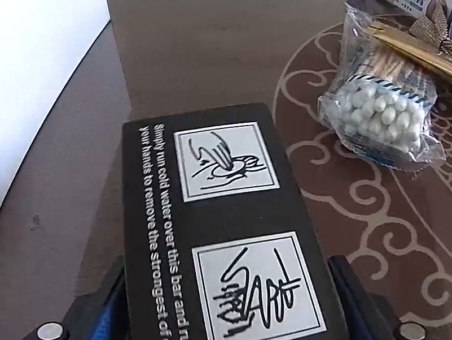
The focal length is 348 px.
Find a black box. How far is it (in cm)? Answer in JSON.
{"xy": [223, 234], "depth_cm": 10.0}
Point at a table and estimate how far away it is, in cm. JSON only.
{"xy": [192, 47], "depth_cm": 22.0}
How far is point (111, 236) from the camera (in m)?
0.14
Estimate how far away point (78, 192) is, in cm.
15.0
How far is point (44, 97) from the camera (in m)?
0.18
